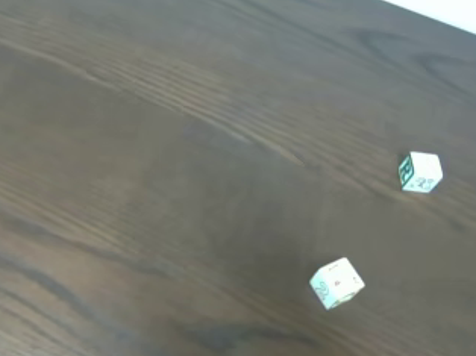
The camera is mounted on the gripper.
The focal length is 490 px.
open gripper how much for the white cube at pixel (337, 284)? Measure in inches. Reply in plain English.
The white cube at pixel (337, 284) is roughly 1.5 inches across.

